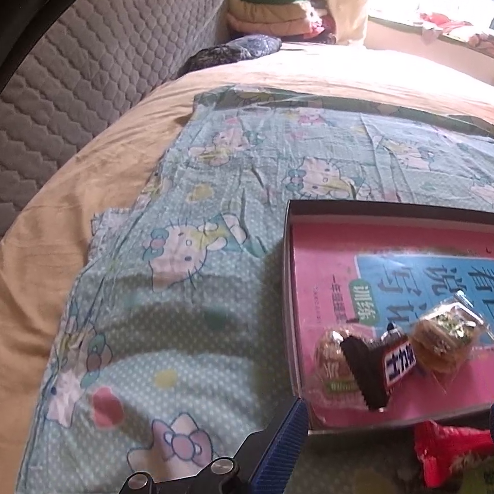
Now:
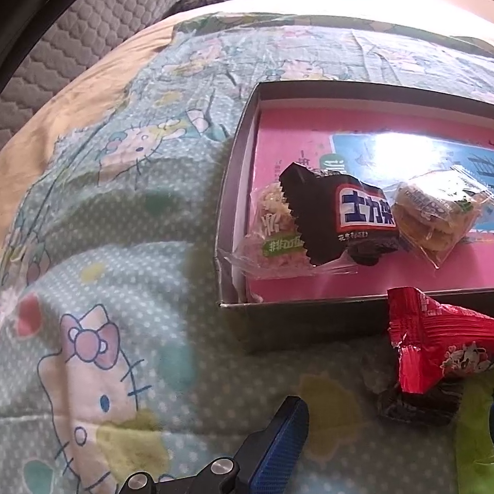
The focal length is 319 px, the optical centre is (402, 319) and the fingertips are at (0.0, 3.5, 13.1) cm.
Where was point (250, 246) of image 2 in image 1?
[315, 384]
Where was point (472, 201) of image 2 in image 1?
[471, 336]
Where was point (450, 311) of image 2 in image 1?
[454, 433]
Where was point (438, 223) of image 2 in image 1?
[446, 356]
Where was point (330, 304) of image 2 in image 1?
[376, 429]
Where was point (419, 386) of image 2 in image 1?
[435, 482]
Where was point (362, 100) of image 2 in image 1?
[379, 217]
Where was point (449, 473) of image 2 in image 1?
out of view
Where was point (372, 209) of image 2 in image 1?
[402, 359]
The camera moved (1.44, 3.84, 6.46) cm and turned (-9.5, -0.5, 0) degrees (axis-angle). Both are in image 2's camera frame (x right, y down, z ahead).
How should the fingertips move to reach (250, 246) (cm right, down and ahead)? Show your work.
In image 1: (315, 384)
Lens distortion: too large to triangulate
Depth ≈ 12.1 cm
Right of the camera ≈ -6.4 cm
Down from the camera ≈ -3.1 cm
Offset = (right, down, depth) - fingertips = (-6.4, -3.1, 12.1) - (0.0, 3.5, 13.1) = (-6.4, -6.6, -1.0) cm
Between the fingers? no
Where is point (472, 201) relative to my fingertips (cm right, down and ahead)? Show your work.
In image 1: (471, 336)
Lens distortion: too large to triangulate
Depth ≈ 16.4 cm
Right of the camera ≈ 3.8 cm
Down from the camera ≈ -6.5 cm
Offset = (right, down, depth) - fingertips = (3.8, -6.5, 16.4) - (0.0, 3.5, 13.1) = (3.8, -10.0, 3.3) cm
Between the fingers? no
